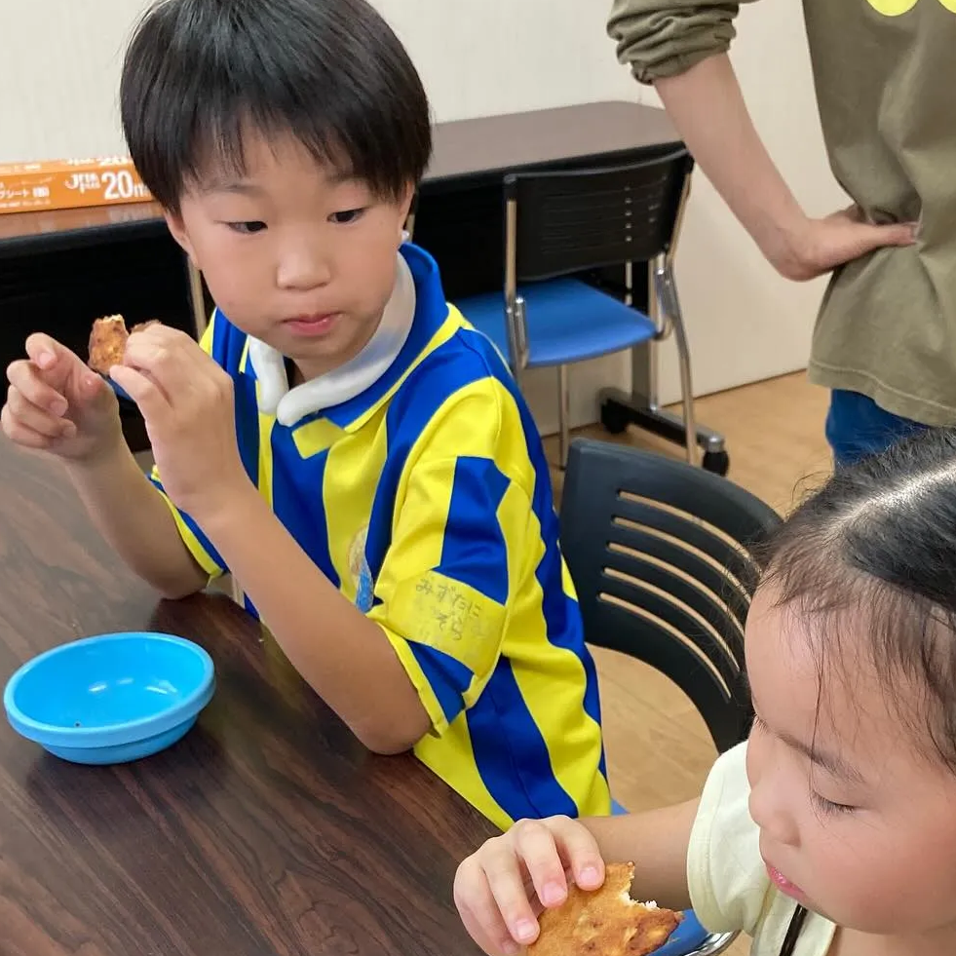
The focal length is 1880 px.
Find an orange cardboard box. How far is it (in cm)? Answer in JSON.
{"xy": [47, 186], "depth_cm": 218.3}
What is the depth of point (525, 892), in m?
0.900
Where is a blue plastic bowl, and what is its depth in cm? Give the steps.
Location: (110, 697)
Endpoints: (7, 714), (213, 679)
Span in pixels = sqrt((213 - 7)**2 + (714 - 679)**2) = 209 px
Actual span ~ 12.4 cm
Distance from the camera = focal length * actual span / span in pixels = 1880 * 12.4 / 209 = 111.5 cm
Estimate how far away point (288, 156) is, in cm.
108.6
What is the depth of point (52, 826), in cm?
100.6
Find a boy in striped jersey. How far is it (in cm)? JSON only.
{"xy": [333, 401], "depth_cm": 118.0}
